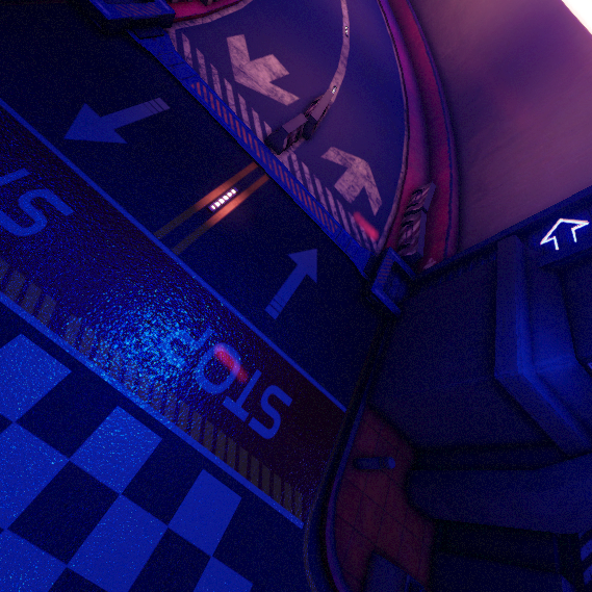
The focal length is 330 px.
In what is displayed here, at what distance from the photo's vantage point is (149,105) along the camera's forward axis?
27.4ft

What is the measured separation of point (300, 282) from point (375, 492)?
5.31 meters

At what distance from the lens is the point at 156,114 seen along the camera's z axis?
27.5 ft

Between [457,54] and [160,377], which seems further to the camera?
[457,54]

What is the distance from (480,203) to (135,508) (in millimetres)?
14566

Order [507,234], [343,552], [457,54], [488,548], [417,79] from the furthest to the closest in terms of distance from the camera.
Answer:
[417,79] → [457,54] → [507,234] → [488,548] → [343,552]

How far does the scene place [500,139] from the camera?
14.6m

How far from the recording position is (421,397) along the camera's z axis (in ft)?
24.3

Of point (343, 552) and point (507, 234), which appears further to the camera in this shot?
point (507, 234)

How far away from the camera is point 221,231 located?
8180 millimetres

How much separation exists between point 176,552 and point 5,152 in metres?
7.42

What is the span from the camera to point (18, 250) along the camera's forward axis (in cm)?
567

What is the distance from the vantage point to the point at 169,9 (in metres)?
9.51

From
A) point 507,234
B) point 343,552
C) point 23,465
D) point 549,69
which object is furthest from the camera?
point 549,69

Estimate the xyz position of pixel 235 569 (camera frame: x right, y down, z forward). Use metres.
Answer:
(-0.99, 4.55, 5.76)

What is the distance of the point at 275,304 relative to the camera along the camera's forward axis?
829 centimetres

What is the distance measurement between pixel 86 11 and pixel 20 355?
27.8 feet

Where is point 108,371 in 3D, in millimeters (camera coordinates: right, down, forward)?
(-3132, 1261, 5764)

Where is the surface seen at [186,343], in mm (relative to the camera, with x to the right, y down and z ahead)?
(-2138, 927, 6685)

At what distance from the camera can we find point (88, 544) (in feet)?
16.0

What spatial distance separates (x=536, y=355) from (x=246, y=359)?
18.2 ft

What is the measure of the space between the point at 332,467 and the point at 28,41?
37.2 feet
